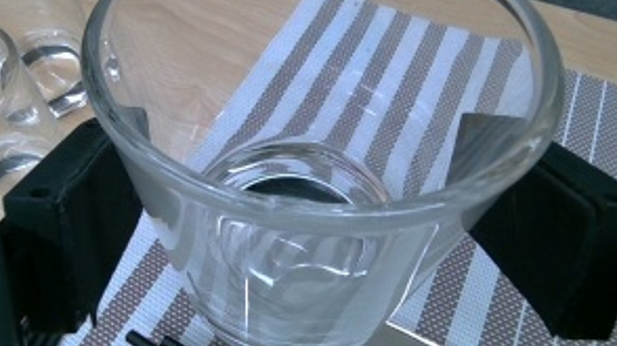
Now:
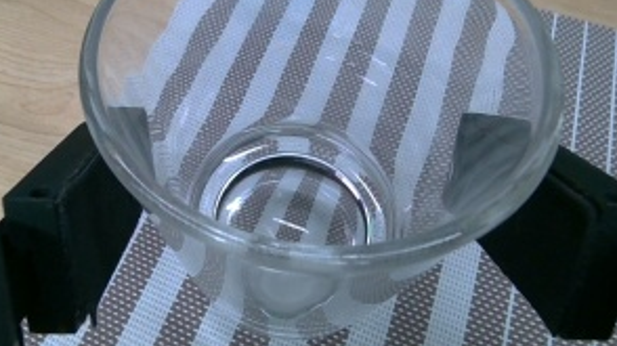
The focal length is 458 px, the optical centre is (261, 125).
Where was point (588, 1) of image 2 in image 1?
[608, 65]
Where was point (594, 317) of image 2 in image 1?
on the gripper
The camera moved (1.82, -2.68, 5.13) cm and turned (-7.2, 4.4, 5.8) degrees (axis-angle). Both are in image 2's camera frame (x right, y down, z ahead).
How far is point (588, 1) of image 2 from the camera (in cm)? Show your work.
Match in image 1: (608, 65)
Lens distortion: small
Corrected for the turn = (608, 65) rotated by (7.2, -4.4, -5.8) degrees = (554, -23)
Parallax in x = 554 - 588 = -34 px
Pixels from centre = 554 - 261 = 293 px
Depth = (focal length × move right - pixels from centre × move ahead) / parallax = (458 × 1.82 - 293 × 5.13) / (-34) = (833.56 - 1503.09) / (-34) = -669.53 / (-34) = 19.7 cm
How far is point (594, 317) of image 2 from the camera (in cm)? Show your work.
Match in image 1: it moves with the camera, so can't triangulate
Depth by eye ≈ 6.8 cm
